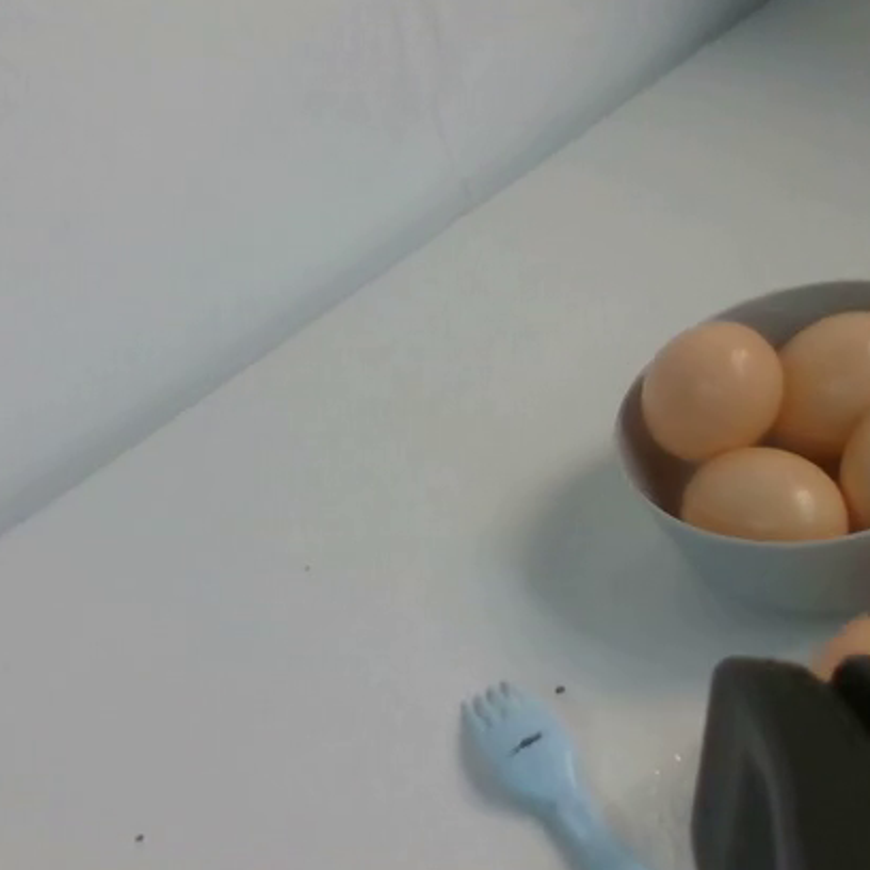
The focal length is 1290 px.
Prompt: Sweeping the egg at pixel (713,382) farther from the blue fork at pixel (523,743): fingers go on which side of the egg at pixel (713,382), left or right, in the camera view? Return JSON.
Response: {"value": "left"}

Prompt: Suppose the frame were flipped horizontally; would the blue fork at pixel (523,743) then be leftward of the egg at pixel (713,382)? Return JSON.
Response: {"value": "no"}

